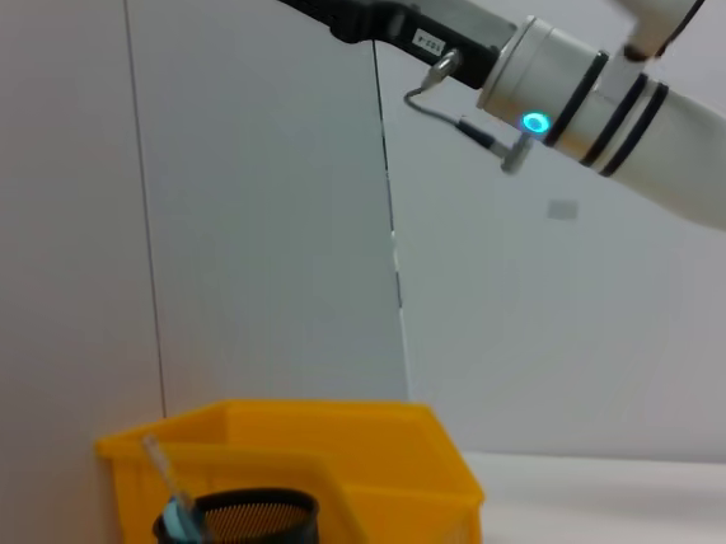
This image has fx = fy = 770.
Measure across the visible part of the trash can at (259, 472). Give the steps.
True size: about 23.8 cm
Opposite edges: (112, 472), (469, 472)
Size in the image = 469 - 112 = 357 px
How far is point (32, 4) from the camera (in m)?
0.518
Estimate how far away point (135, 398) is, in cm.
55.7
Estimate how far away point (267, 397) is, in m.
0.690
